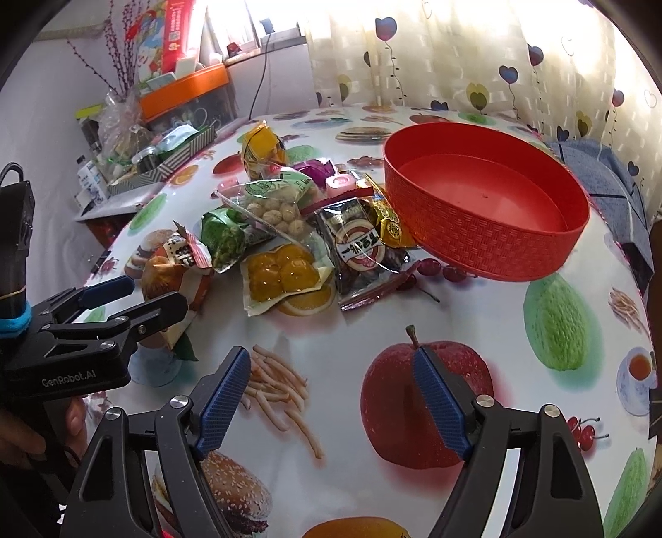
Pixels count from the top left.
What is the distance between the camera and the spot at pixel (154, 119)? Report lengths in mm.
554 millimeters
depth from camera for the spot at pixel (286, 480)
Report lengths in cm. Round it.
11 centimeters
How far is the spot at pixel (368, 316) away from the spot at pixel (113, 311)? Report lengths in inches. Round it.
11 inches
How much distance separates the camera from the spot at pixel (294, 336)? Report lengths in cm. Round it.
17 centimeters
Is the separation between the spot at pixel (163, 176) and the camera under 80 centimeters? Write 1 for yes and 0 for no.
1
